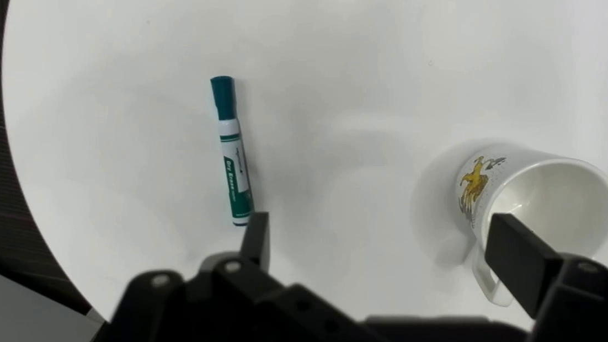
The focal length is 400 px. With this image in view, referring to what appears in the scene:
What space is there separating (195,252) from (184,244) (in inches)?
0.50

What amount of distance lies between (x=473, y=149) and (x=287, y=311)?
12.43 inches

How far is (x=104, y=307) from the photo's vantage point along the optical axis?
41.1cm

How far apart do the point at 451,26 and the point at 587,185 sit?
0.158 meters

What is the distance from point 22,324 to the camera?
1.058m

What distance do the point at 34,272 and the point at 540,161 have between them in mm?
1381

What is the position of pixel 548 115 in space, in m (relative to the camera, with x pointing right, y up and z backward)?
(0.209, 0.047, -0.352)

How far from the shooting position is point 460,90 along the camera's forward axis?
1.138ft

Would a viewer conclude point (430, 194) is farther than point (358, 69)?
Yes

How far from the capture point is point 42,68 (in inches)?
13.63

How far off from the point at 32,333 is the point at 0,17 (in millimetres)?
815

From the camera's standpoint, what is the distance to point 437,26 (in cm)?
33.4

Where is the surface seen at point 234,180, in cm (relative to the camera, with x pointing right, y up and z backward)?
(-6.1, -0.9, -35.6)

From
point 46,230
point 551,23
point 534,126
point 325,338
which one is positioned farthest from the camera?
point 46,230

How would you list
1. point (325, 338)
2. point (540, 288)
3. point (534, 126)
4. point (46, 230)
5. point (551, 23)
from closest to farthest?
1. point (325, 338)
2. point (540, 288)
3. point (551, 23)
4. point (534, 126)
5. point (46, 230)

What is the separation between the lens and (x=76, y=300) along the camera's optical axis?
1227 millimetres

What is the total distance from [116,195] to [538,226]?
373mm

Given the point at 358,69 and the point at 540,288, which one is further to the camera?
the point at 358,69

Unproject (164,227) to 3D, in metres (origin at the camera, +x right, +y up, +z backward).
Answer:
(-0.134, -0.054, -0.385)

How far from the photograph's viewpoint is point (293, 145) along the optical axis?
14.24 inches

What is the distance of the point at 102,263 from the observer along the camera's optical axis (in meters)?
0.397

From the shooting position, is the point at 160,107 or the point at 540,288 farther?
the point at 160,107

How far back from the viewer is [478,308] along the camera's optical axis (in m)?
0.405
